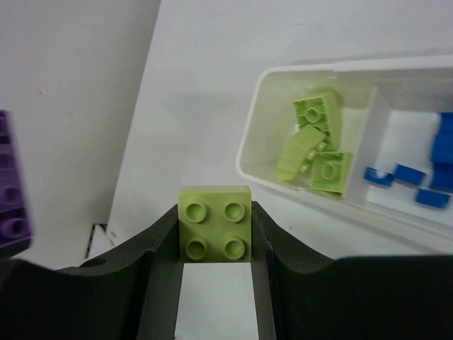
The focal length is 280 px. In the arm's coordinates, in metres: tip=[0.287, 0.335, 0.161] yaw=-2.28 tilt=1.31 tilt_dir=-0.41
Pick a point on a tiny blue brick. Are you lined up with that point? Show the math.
Tiny blue brick: pixel (371, 176)
Where the gripper would land if lowered vertically: (341, 225)
Error right in the image ≈ 0.038 m
Error up in the image ≈ 0.030 m
Image right, in the arm's axes = (cos(yaw), sin(yaw)) = (cos(-2.28), sin(-2.28)) = (-0.651, -0.759)
Image up, in the arm's axes = (-sin(yaw), cos(yaw)) = (0.759, -0.651)
Move = error right · image right + error up · image up = 0.038 · (-0.651, -0.759) + 0.030 · (0.759, -0.651) = (-0.002, -0.048) m
New position = tip + move = (0.287, 0.335) + (-0.002, -0.048) = (0.285, 0.287) m
Length of the move = √((-0.002)² + (-0.048)²) = 0.048 m
Lined up (within 0.02 m)? 0.048 ≥ 0.02, so no
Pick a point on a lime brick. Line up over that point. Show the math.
Lime brick: pixel (214, 214)
Where the gripper would land if lowered vertically: (341, 225)
Error right in the image ≈ 0.020 m (measured in the arm's xy plane; from this camera angle, the point appears left of the landing spot)
Error up in the image ≈ -0.008 m (measured in the arm's xy plane; from this camera angle, the point appears above the landing spot)
Image right, in the arm's axes = (cos(yaw), sin(yaw)) = (cos(-2.28), sin(-2.28)) = (-0.651, -0.759)
Image up, in the arm's axes = (-sin(yaw), cos(yaw)) = (0.759, -0.651)
Move = error right · image right + error up · image up = 0.020 · (-0.651, -0.759) + (-0.008) · (0.759, -0.651) = (-0.019, -0.010) m
New position = tip + move = (0.287, 0.335) + (-0.019, -0.010) = (0.268, 0.325) m
Length of the move = √((-0.019)² + (-0.010)²) = 0.021 m
Lined up before the move (within 0.02 m)? 0.021 ≥ 0.02, so no
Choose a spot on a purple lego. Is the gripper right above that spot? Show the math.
Purple lego: pixel (15, 227)
Where the gripper would land if lowered vertically: (341, 225)
Error right in the image ≈ -0.108 m
Error up in the image ≈ -0.006 m
Image right, in the arm's axes = (cos(yaw), sin(yaw)) = (cos(-2.28), sin(-2.28)) = (-0.651, -0.759)
Image up, in the arm's axes = (-sin(yaw), cos(yaw)) = (0.759, -0.651)
Move = error right · image right + error up · image up = -0.108 · (-0.651, -0.759) + (-0.006) · (0.759, -0.651) = (0.066, 0.086) m
New position = tip + move = (0.287, 0.335) + (0.066, 0.086) = (0.353, 0.421) m
Length of the move = √(0.066² + 0.086²) = 0.108 m
Lined up (within 0.02 m)? 0.108 ≥ 0.02, so no
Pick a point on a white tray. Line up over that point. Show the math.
White tray: pixel (393, 97)
Where the gripper would land if lowered vertically: (341, 225)
Error right in the image ≈ 0.064 m
Error up in the image ≈ 0.083 m
Image right, in the arm's axes = (cos(yaw), sin(yaw)) = (cos(-2.28), sin(-2.28)) = (-0.651, -0.759)
Image up, in the arm's axes = (-sin(yaw), cos(yaw)) = (0.759, -0.651)
Move = error right · image right + error up · image up = 0.064 · (-0.651, -0.759) + 0.083 · (0.759, -0.651) = (0.021, -0.103) m
New position = tip + move = (0.287, 0.335) + (0.021, -0.103) = (0.308, 0.232) m
Length of the move = √(0.021² + (-0.103)²) = 0.105 m
Lined up before the move (within 0.02 m)? 0.105 ≥ 0.02, so no
